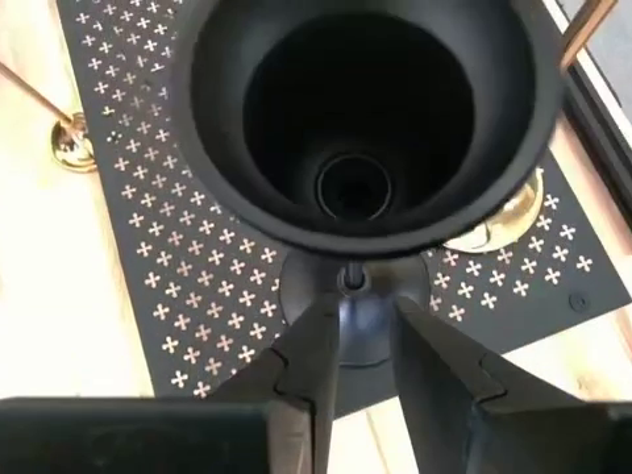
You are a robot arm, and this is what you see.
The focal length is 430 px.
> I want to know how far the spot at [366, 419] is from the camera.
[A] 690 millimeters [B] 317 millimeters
B
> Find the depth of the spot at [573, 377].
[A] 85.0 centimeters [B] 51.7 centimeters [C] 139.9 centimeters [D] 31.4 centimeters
D
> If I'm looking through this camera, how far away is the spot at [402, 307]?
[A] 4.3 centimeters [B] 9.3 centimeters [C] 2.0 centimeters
B
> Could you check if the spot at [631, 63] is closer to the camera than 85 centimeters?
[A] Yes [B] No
B
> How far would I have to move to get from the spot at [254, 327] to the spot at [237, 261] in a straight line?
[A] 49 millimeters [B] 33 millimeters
B
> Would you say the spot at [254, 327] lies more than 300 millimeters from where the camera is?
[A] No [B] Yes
A
